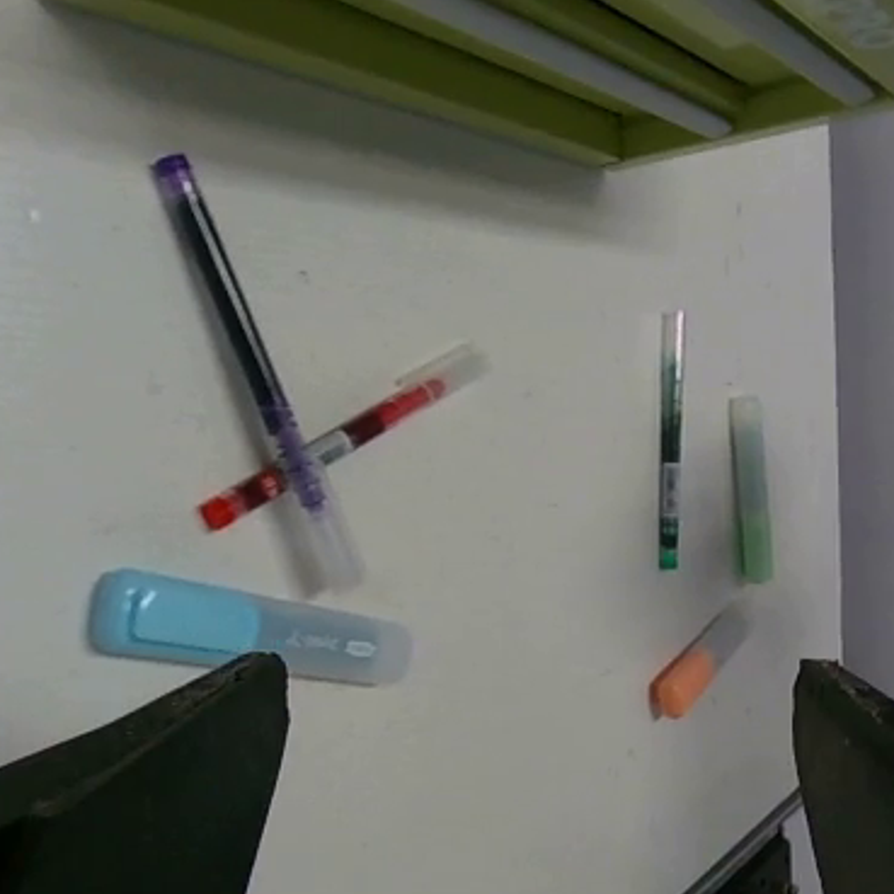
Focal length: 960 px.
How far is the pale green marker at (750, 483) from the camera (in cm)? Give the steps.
Actual span ~ 11.7 cm
Edges: (745, 395), (757, 582)
Apparent span = sqrt((757 - 745)**2 + (582 - 395)**2) = 187 px
Distance from the camera = focal length * actual span / apparent span = 960 * 11.7 / 187 = 60.1 cm
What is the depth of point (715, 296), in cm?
56.9
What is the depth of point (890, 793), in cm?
10.3
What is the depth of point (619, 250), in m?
0.480
